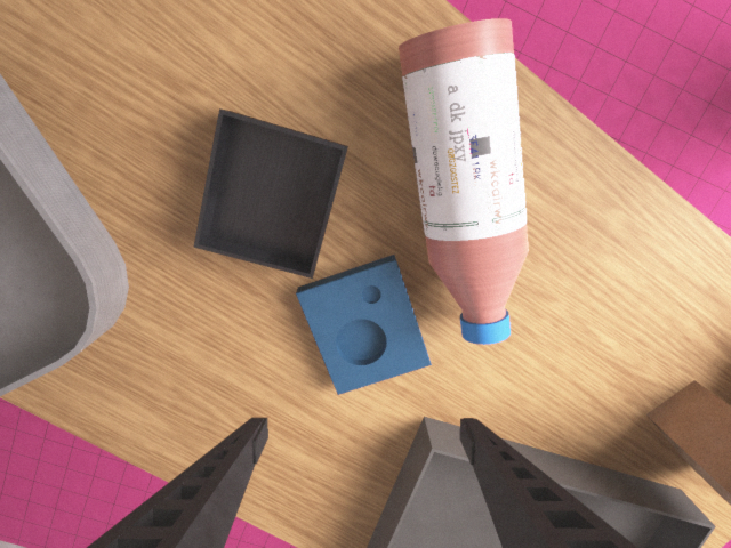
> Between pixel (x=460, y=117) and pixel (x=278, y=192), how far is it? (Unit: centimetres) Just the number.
12.2
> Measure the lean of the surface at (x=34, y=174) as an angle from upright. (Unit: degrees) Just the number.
0
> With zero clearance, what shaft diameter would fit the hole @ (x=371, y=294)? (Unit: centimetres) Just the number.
1.2
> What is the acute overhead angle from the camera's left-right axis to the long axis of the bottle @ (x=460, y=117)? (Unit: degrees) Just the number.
80
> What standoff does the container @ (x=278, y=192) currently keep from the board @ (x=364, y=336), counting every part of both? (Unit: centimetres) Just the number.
0.9
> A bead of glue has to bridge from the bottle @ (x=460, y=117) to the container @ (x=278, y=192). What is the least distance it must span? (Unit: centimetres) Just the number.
3.6
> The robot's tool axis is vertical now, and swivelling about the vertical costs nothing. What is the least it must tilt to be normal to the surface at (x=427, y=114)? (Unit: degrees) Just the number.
49
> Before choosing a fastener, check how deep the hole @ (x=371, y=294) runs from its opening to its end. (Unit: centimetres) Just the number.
0.4
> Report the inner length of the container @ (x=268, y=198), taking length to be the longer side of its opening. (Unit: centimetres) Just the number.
7.7
